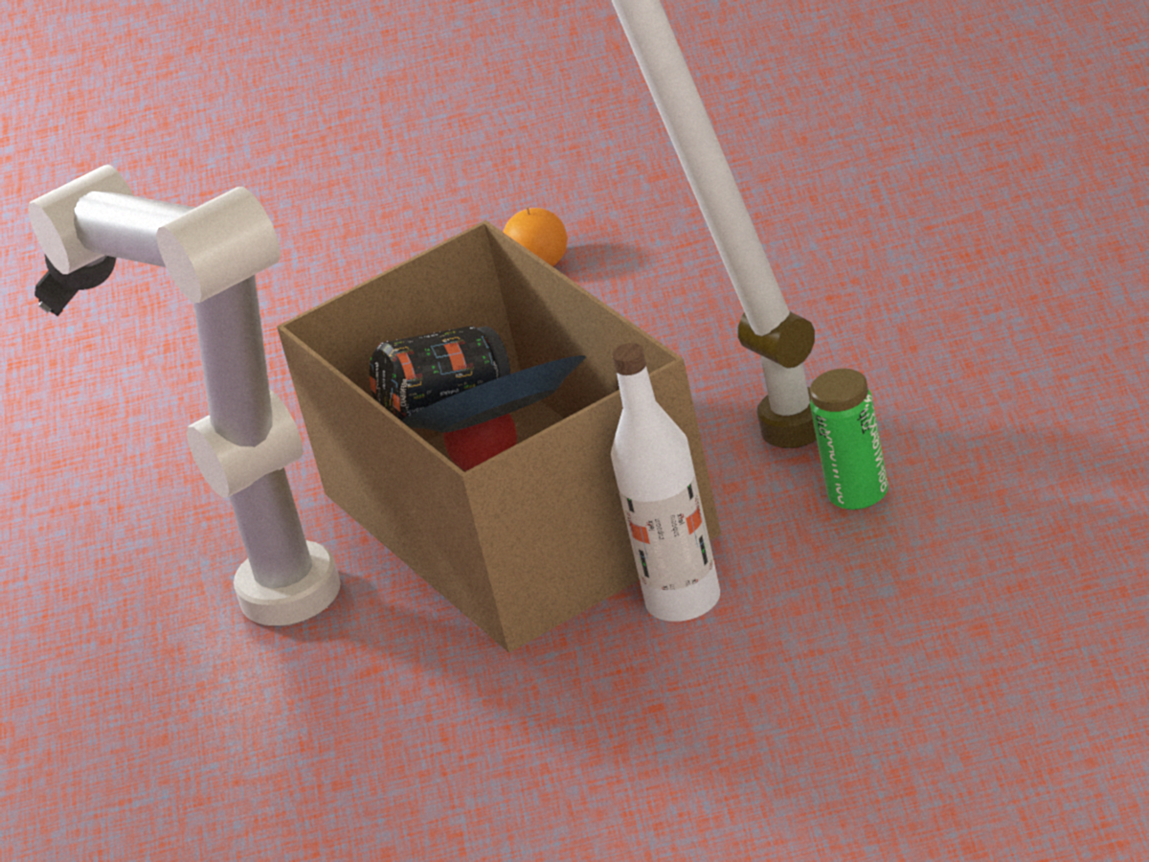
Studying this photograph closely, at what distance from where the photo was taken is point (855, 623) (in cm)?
366.6

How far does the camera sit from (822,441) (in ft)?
12.371

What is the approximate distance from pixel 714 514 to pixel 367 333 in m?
0.431

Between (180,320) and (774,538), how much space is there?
0.895m

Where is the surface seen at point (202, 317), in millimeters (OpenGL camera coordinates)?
(-356, 108, -3592)

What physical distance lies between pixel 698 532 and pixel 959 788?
0.403 m

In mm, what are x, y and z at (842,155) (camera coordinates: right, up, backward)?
(311, 320, -4371)

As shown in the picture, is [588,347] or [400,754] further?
[588,347]

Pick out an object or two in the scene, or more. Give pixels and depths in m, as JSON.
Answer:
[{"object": "plate", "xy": [494, 397], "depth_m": 3.757}]

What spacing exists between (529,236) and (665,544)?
68.5 centimetres

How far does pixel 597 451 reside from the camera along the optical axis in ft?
12.099

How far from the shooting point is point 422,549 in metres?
3.817

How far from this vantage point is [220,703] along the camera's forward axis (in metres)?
3.758

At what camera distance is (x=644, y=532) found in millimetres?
3664

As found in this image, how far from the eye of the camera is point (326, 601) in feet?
12.614

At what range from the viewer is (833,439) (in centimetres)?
375.9

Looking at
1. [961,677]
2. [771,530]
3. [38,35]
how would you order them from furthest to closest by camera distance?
[38,35]
[771,530]
[961,677]

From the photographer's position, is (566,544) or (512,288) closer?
(566,544)
